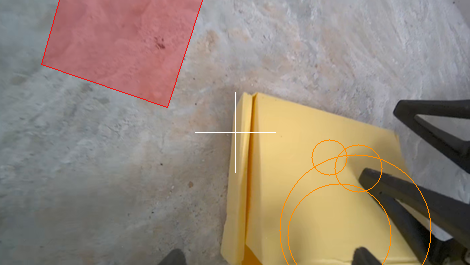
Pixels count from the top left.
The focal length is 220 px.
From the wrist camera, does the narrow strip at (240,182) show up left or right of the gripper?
left

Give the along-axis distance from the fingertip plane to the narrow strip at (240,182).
5.0 cm

